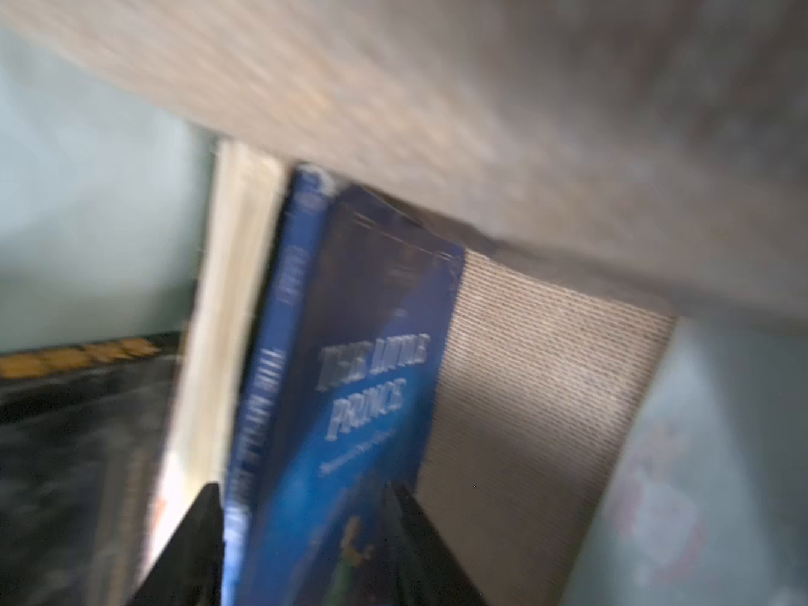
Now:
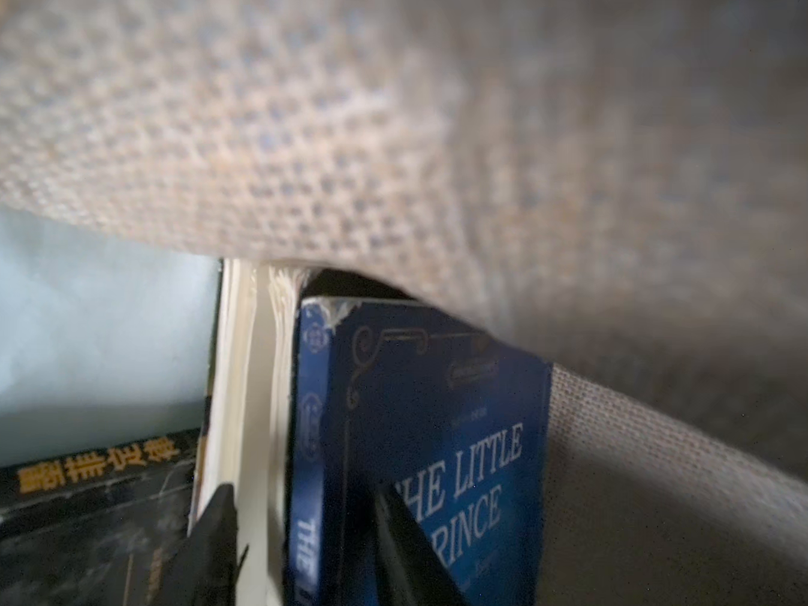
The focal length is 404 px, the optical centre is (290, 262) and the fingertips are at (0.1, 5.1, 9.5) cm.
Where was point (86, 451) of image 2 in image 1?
[58, 346]
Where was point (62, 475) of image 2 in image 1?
[42, 364]
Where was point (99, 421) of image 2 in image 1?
[74, 311]
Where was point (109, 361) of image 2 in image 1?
[87, 245]
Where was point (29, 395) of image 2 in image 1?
[0, 270]
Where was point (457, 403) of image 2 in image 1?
[387, 297]
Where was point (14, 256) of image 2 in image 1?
[1, 77]
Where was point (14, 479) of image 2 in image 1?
out of view
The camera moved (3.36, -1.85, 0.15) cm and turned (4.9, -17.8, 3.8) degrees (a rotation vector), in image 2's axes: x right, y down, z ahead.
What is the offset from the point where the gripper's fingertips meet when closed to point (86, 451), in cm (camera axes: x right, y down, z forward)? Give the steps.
Match in image 1: (58, 346)
Lens distortion: small
With the camera's turn undone = (58, 346) rotated by (-4.9, 17.8, -3.8) degrees = (207, 381)
Disparity in x = 207 - 86 = 121 px
Pixels from centre = 207 - 290 = -83 px
Depth = (focal length × move right - pixels from centre × move ahead) / disparity = (404 × 3.36 - (-83) × 0.15) / 121 = (1357.44 - (-12.45)) / 121 = 1369.89 / 121 = 11.3 cm
Right of the camera ≈ -5.7 cm
Down from the camera ≈ 4.9 cm
From the fingertips = (right, down, depth) - fingertips = (-5.7, 4.9, 11.3) - (0.1, 5.1, 9.5) = (-5.8, -0.2, 1.8) cm
Between the fingers? no
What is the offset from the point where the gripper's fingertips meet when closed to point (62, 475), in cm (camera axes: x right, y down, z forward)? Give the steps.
Match in image 1: (42, 364)
Lens distortion: small
With the camera's turn undone = (42, 364) rotated by (-4.9, 17.8, -3.8) degrees = (195, 398)
Disparity in x = 195 - 62 = 133 px
Pixels from centre = 195 - 290 = -95 px
Depth = (focal length × move right - pixels from centre × move ahead) / disparity = (404 × 3.36 - (-95) × 0.15) / 133 = (1357.44 - (-14.25)) / 133 = 1371.69 / 133 = 10.3 cm
Right of the camera ≈ -5.8 cm
Down from the camera ≈ 5.1 cm
From the fingertips = (right, down, depth) - fingertips = (-5.8, 5.1, 10.3) - (0.1, 5.1, 9.5) = (-5.9, 0.0, 0.8) cm
Between the fingers? no
